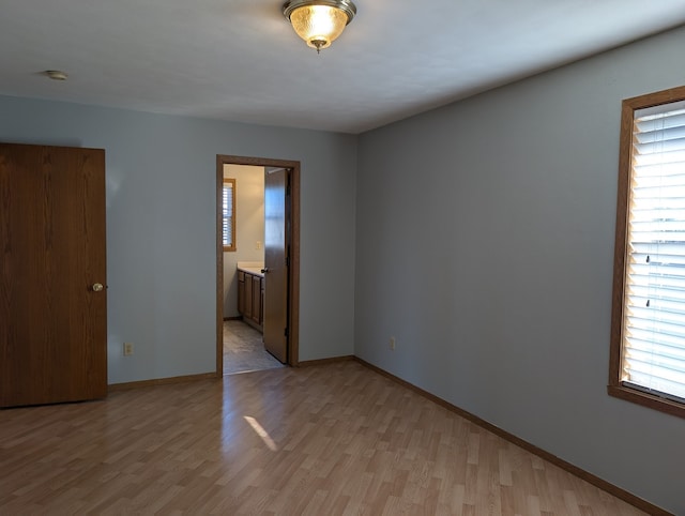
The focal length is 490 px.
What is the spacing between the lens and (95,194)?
3.94 metres

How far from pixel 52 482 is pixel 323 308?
2.92 m

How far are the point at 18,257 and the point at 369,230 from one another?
3.05 m

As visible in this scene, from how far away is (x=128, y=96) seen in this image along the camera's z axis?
12.3 ft

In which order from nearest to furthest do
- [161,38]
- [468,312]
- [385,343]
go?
[161,38], [468,312], [385,343]

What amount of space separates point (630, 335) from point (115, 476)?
2969 millimetres

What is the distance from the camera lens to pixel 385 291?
477 cm

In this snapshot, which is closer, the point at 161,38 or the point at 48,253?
the point at 161,38

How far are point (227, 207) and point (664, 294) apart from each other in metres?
6.17

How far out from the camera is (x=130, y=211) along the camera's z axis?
13.9 ft

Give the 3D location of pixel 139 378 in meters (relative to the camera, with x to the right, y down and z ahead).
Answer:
(-1.80, 1.07, 4.36)

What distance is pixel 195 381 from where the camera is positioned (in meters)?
4.56

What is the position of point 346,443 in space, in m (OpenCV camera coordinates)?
(0.03, 1.25, 3.30)

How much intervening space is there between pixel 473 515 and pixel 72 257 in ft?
11.2

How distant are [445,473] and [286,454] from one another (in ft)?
3.26

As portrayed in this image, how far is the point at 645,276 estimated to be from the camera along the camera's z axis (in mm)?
2555

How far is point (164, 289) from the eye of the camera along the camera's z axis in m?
4.43

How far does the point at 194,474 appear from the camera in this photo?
2850 mm

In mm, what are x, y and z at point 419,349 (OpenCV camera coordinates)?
(667, 797, 4285)

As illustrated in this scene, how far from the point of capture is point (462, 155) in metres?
3.76

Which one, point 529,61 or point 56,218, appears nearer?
point 529,61

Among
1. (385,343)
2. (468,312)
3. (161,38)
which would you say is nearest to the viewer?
(161,38)

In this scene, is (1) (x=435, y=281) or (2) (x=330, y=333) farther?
(2) (x=330, y=333)
